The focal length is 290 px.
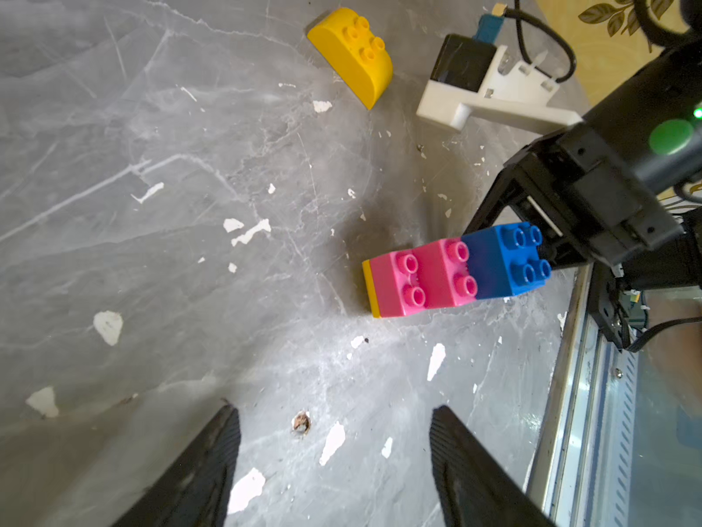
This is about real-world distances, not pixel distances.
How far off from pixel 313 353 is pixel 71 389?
0.331 feet

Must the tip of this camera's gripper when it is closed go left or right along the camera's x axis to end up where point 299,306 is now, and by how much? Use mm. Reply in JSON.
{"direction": "left", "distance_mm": 22}

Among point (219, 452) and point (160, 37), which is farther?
point (160, 37)

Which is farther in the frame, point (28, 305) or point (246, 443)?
point (246, 443)

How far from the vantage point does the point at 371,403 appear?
175mm

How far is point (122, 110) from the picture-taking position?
12.8cm

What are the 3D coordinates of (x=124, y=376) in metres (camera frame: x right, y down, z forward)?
(-0.091, 0.042, 0.113)

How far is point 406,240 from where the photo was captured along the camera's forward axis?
215 millimetres

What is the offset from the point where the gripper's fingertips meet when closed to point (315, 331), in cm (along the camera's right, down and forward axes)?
(-1.3, -1.3, 6.7)

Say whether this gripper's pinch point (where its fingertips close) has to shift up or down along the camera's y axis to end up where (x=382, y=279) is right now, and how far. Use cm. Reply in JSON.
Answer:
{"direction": "up", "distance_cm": 4.0}

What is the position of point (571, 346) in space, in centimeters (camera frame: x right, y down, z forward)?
(21.8, 7.7, 31.2)

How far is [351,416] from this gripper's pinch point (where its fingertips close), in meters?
0.077

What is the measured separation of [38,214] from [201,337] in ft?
0.254

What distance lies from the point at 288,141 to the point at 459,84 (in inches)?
3.99

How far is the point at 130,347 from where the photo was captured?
0.379 ft

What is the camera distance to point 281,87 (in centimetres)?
17.9

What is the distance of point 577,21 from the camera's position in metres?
0.493

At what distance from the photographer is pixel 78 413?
0.104 m

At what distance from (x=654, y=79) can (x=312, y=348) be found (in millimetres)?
209

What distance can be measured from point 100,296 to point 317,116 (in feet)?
0.499

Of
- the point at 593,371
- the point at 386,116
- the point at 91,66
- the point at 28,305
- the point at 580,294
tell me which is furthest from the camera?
the point at 580,294

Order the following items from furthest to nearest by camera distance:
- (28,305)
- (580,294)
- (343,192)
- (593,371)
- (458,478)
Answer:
(580,294)
(593,371)
(343,192)
(28,305)
(458,478)

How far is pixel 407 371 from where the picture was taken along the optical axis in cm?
19.4

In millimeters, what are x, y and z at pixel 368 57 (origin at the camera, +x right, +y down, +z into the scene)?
(11, -129, 195)

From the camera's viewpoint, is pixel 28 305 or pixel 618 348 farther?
pixel 618 348

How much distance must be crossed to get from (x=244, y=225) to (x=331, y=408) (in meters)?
0.103

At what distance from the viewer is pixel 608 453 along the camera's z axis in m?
0.306
